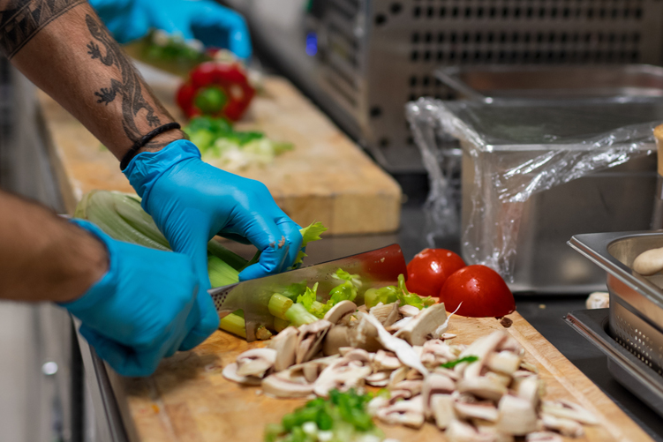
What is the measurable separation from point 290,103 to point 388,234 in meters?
0.59

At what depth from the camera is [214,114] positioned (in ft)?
6.18

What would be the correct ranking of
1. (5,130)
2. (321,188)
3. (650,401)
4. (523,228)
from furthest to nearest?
(5,130) → (321,188) → (523,228) → (650,401)

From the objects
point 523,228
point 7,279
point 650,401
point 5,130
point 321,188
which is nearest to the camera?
point 7,279

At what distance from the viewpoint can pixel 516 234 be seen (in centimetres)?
125

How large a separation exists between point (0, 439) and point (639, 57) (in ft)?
6.84

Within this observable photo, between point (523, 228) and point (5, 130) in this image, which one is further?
point (5, 130)

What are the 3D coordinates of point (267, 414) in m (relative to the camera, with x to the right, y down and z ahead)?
(-0.06, 0.18, 0.92)

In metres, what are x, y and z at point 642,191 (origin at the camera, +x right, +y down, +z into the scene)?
(0.40, -0.04, 1.27)

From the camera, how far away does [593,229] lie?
50.0 inches

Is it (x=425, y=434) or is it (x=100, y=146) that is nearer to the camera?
(x=425, y=434)

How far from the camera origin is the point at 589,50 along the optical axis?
1.66m

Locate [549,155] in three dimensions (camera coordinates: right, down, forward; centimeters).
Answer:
(27, -8, 122)

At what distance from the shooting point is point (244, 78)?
6.33 ft

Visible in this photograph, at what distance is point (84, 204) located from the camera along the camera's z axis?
1.27 metres

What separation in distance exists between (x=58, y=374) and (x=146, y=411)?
44.7 inches

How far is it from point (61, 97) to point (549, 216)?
0.64m

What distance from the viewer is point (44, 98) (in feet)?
6.54

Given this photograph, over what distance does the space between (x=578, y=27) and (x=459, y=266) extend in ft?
2.00

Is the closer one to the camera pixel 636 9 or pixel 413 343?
pixel 413 343

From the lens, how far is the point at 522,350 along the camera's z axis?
3.38 feet

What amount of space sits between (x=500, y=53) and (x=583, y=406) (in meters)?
0.85

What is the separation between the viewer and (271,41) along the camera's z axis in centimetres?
255
